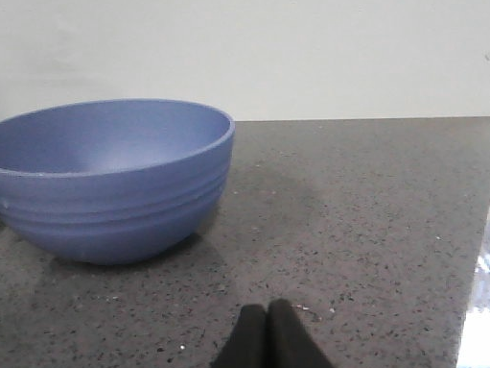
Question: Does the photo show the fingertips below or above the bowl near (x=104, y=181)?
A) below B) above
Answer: A)

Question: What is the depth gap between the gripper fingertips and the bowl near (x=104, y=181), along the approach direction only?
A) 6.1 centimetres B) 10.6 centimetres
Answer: B)

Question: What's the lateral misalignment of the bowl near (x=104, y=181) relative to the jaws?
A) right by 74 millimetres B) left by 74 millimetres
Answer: B)

